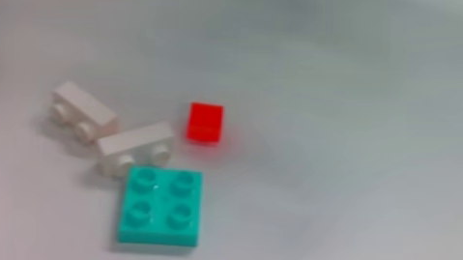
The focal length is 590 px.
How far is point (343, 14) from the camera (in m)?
0.38
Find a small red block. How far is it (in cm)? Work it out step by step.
Location: (205, 118)
Opposite edges: (202, 142), (207, 104)
Size in pixels = √((207 - 202)² + (142 - 104)²) = 38 px
True size ≈ 1.8 cm
Distance from the camera = focal length · true size / size in pixels = 590 · 1.8 / 38 = 27.9 cm
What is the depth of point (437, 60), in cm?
35.9
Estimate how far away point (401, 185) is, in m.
0.28
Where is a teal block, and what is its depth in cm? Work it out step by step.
Location: (159, 211)
Opposite edges: (123, 203), (199, 209)
Size in pixels = √((199 - 123)² + (209 - 203)²) = 76 px
True size ≈ 3.1 cm
Distance from the camera = focal length · true size / size in pixels = 590 · 3.1 / 76 = 24.1 cm
